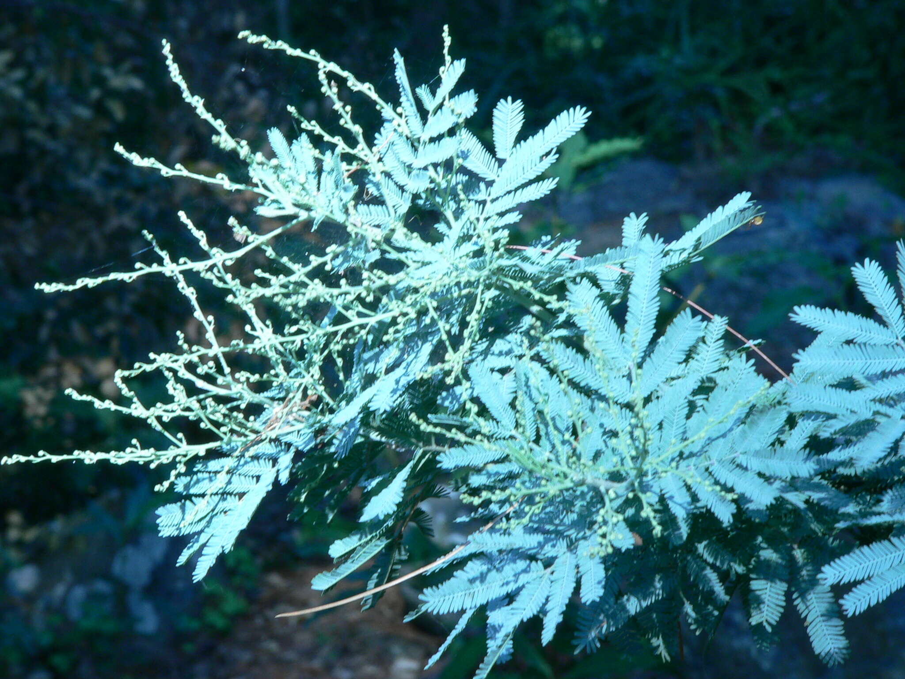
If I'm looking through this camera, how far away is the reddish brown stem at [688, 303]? Approximately 40.3cm
